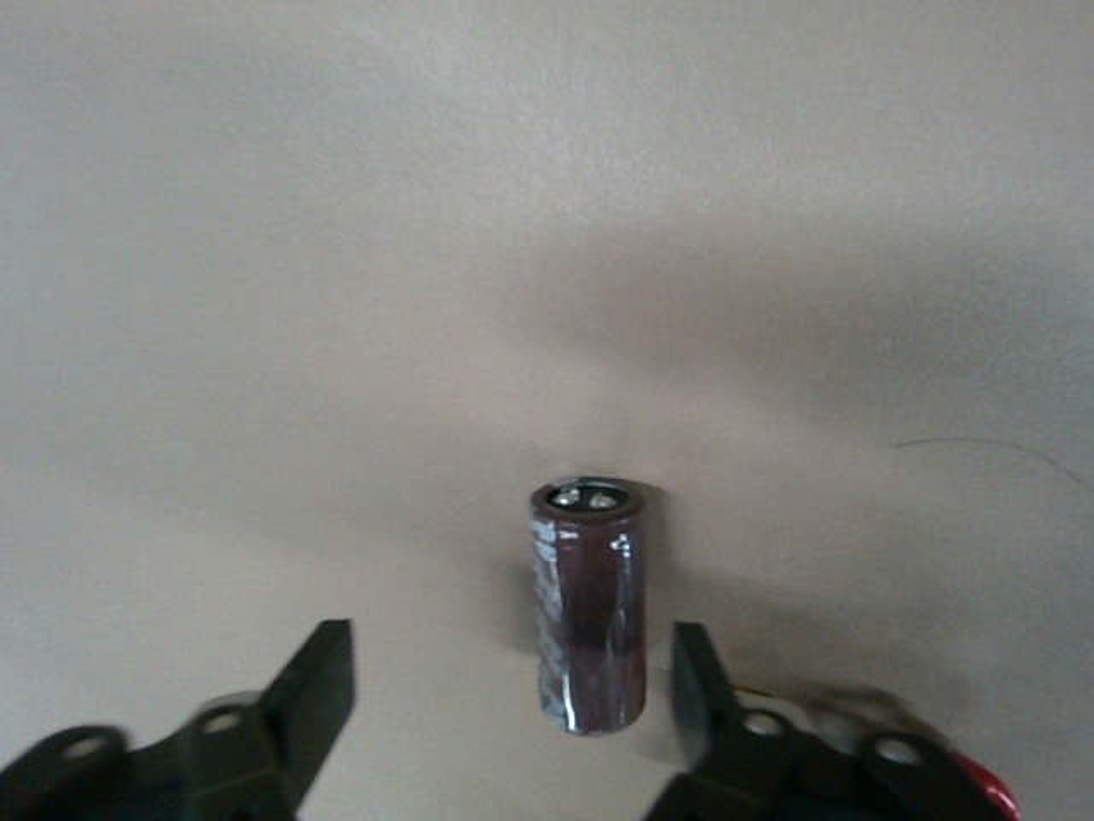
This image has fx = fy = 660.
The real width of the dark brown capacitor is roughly 2.7 centimetres.
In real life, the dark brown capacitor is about 6.5 centimetres long.
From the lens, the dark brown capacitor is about 16.0 centimetres away.
